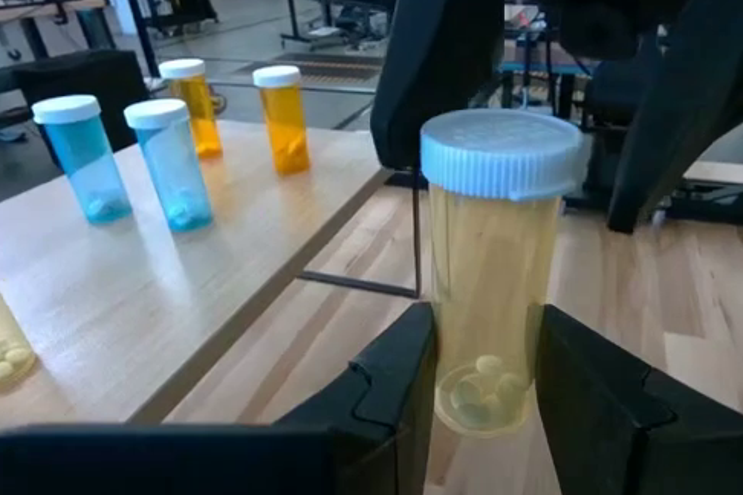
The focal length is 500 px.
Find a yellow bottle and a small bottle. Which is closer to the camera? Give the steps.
Yellow bottle: pixel (184, 71), depth ≈ 31.1 cm
Small bottle: pixel (156, 116), depth ≈ 22.7 cm
Depths: 22.7 < 31.1
Closer to the camera: small bottle
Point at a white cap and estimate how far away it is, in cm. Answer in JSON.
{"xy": [499, 153], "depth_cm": 7.8}
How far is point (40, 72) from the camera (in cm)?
249.0
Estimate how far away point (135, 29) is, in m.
3.928
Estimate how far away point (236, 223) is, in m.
0.258
